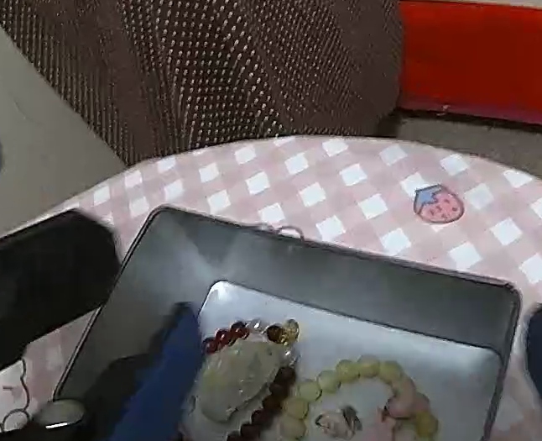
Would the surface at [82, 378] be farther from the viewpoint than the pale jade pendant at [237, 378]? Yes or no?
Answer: no
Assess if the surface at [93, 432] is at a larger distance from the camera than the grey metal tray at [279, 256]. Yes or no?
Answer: no
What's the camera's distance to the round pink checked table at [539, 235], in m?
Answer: 0.220 metres
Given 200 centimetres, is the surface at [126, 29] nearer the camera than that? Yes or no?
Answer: yes
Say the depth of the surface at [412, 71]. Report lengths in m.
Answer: 1.023 metres
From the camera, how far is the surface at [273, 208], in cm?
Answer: 27.7 centimetres
